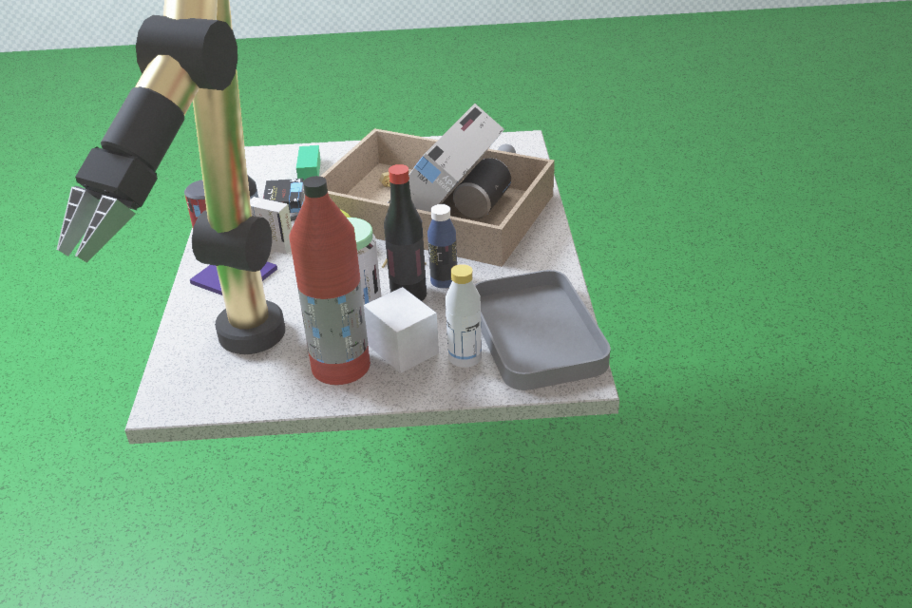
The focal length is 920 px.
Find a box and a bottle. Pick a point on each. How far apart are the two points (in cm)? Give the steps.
Box: at (402, 330), depth: about 131.7 cm
Bottle: at (330, 287), depth: about 124.0 cm
Offset in the image plane: about 11.0 cm
Depth offset = 131.7 - 124.0 = 7.7 cm
Straight-line distance = sqrt(offset in the image plane^2 + depth offset^2) = sqrt(11.0^2 + 7.7^2) = 13.4 cm
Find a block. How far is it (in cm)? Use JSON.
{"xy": [308, 161], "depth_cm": 183.3}
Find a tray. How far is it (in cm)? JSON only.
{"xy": [541, 331], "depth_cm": 142.2}
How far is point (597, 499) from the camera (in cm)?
208.4
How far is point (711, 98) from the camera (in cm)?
377.0
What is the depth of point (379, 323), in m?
1.35
